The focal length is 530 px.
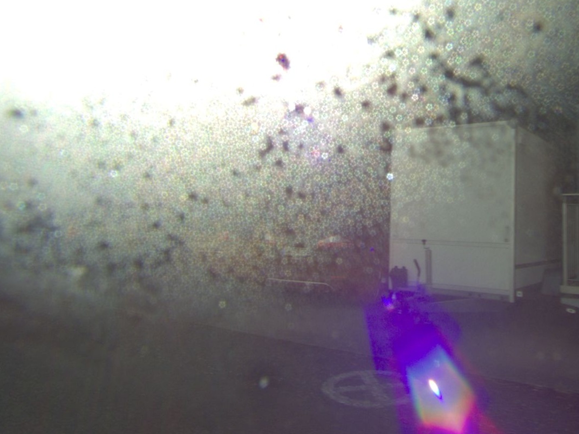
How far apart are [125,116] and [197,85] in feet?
20.2

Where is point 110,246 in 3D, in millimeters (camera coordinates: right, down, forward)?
(-3821, 603, 11951)

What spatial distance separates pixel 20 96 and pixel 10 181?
12.1 ft

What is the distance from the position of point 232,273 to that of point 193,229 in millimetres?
1847

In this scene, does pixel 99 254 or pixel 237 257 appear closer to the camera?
pixel 237 257

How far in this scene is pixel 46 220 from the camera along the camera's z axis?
11524 mm

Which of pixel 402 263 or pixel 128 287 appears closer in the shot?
pixel 402 263

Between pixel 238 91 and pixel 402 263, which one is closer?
pixel 402 263

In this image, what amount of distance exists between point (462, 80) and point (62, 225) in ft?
32.6

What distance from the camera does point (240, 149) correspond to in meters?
25.3

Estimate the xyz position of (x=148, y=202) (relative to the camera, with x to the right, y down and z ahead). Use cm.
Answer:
(-313, -33, 1229)

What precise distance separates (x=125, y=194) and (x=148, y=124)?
1072 cm

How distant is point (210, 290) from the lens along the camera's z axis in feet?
31.6

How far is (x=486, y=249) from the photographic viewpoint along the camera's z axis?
5.73 meters

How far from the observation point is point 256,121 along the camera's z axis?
18.7m

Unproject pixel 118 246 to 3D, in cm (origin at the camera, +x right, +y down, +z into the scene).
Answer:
(-361, 58, 1177)

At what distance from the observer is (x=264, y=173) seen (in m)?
25.6

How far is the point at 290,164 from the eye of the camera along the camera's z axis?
80.9 feet

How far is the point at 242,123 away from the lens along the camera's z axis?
59.5 feet

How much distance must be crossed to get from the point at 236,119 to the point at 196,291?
11.5 meters

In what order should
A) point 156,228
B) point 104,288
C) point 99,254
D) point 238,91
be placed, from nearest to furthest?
point 104,288 → point 99,254 → point 156,228 → point 238,91

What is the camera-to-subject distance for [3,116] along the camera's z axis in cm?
2299

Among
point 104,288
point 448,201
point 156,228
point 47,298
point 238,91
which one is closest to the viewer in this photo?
point 448,201
